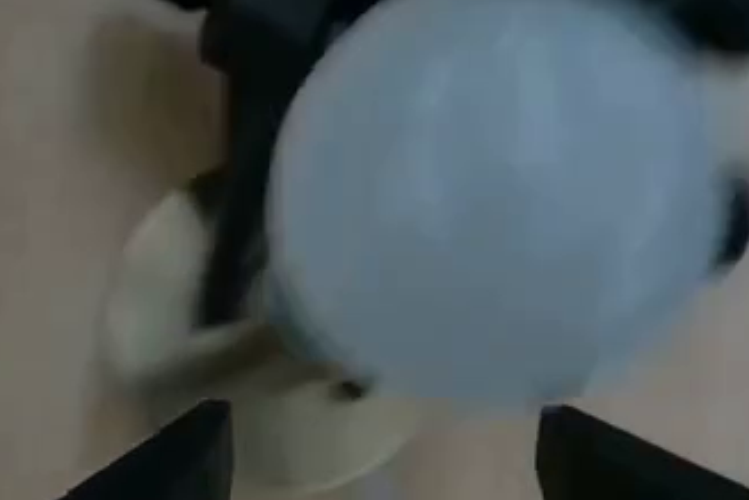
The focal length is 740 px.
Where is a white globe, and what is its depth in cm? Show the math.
Pixel: (496, 220)
Opposite edges: (272, 184), (722, 184)
Span in pixels = 722 - 272 = 450 px
Actual span ≈ 6.2 cm
Depth = focal length * actual span / span in pixels = 740 * 6.2 / 450 = 10.2 cm
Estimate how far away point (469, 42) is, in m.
0.095
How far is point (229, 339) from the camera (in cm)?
21.3
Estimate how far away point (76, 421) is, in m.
0.209
